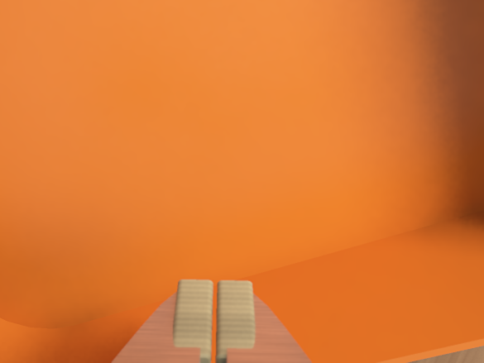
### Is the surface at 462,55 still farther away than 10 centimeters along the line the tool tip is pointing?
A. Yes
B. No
B. No

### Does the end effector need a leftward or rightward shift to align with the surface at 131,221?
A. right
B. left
B. left

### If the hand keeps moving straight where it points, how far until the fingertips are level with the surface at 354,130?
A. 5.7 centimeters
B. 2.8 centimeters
A. 5.7 centimeters

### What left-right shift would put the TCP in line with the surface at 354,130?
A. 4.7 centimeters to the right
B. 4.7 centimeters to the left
A. 4.7 centimeters to the right

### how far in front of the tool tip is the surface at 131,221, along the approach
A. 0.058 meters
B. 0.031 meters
A. 0.058 meters

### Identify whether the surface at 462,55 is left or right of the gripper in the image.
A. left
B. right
B. right

